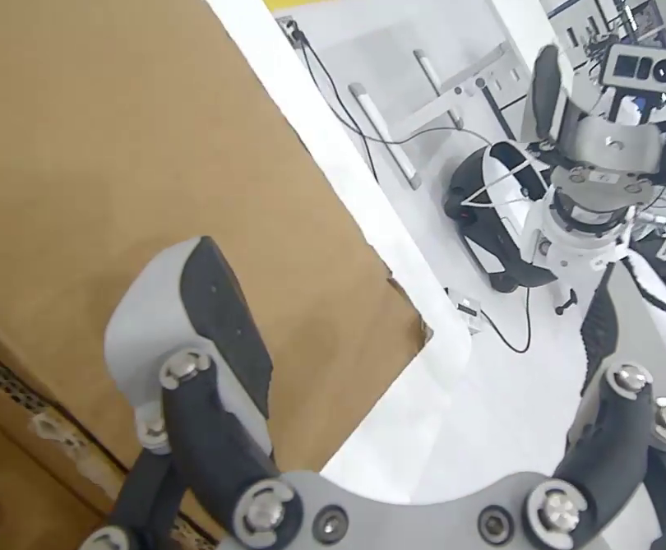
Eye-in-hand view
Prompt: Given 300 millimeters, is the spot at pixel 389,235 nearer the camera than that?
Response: No.

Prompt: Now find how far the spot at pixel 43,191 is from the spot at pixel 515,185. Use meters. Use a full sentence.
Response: The distance from the spot at pixel 515,185 to the spot at pixel 43,191 is 1.933 meters.

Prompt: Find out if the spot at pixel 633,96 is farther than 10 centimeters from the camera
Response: Yes.

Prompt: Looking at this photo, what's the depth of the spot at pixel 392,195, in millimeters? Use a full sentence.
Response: The z-distance from the camera to the spot at pixel 392,195 is 1692 millimeters.

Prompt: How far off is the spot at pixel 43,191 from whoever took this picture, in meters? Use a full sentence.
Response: In this image, the depth of the spot at pixel 43,191 is roughly 0.131 meters.

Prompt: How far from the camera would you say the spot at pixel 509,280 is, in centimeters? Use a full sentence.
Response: The spot at pixel 509,280 sits 188.6 centimeters from the camera.

